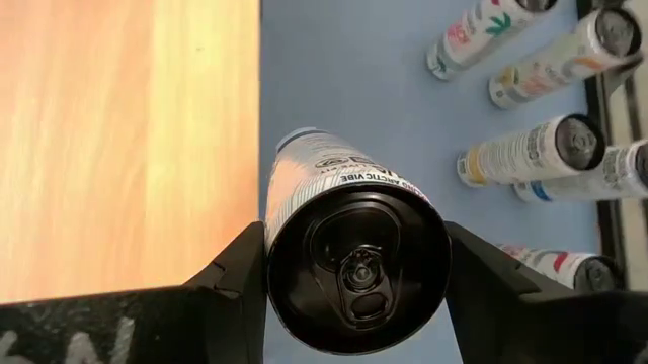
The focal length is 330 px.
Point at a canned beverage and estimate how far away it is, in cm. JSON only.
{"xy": [557, 151], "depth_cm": 29.1}
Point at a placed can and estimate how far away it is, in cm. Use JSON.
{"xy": [618, 181], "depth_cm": 31.4}
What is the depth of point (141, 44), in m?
0.210
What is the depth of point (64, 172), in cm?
18.7
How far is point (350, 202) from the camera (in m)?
0.087
